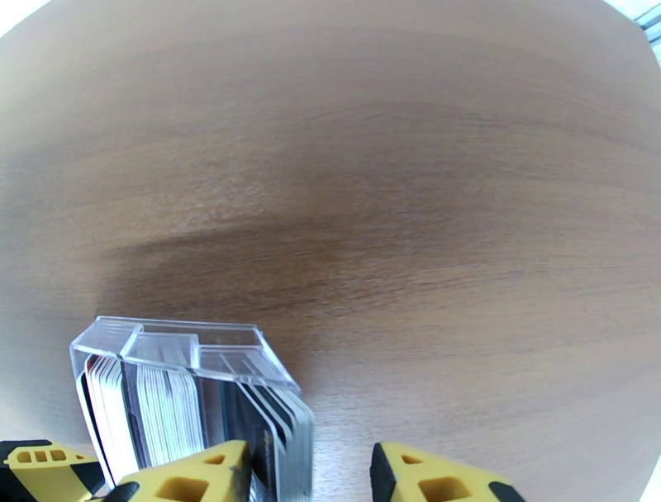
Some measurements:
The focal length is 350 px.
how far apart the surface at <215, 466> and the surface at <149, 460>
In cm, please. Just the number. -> 5.6
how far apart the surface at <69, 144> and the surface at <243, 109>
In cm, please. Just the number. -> 11.3
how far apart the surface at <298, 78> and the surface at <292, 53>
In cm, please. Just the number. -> 1.7
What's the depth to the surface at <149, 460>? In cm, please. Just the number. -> 10.2
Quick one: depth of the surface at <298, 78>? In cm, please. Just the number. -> 15.4
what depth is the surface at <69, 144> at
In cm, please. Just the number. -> 15.3
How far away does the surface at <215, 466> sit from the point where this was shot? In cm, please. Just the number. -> 7.0
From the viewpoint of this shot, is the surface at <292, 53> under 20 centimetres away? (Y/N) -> Y
